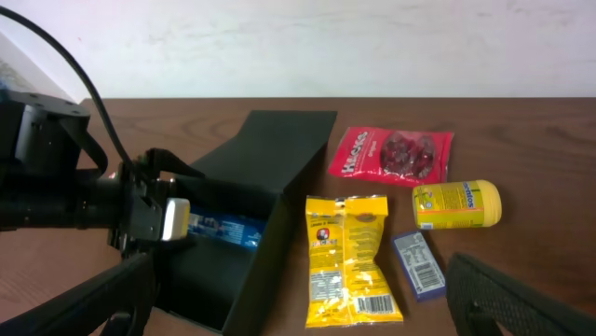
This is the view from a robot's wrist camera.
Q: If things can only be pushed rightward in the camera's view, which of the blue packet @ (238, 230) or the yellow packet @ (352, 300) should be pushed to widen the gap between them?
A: the yellow packet
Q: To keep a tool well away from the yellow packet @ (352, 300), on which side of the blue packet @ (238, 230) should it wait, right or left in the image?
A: left
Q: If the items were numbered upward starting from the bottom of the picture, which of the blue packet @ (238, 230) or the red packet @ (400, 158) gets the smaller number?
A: the blue packet
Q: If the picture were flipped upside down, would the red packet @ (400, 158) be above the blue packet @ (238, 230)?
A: no
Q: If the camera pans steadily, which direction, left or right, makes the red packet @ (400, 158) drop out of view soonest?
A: left
